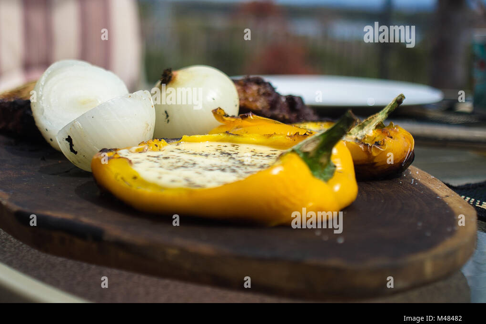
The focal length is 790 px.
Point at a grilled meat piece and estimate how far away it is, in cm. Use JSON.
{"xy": [271, 102], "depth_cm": 48.3}
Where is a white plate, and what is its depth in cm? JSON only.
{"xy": [352, 90], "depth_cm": 71.8}
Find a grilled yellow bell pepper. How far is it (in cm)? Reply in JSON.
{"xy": [234, 175], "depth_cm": 35.3}
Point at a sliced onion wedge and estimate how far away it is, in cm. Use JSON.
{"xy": [108, 128], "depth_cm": 40.0}
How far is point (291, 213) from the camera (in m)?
0.332
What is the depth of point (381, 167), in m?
0.397
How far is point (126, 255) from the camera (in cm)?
32.4
